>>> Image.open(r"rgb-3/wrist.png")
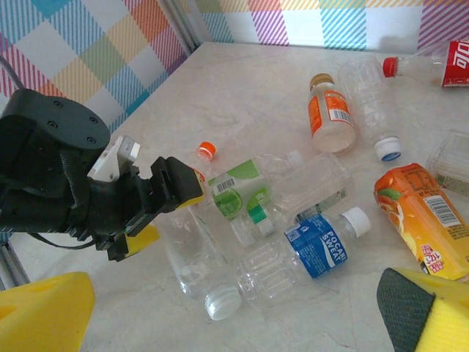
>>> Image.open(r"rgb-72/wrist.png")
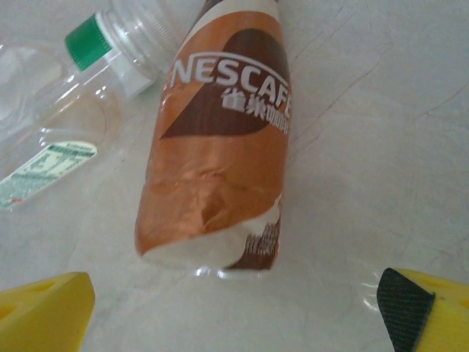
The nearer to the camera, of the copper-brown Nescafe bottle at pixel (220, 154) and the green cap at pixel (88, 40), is the copper-brown Nescafe bottle.
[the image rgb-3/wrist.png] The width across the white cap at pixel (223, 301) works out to 43 mm.
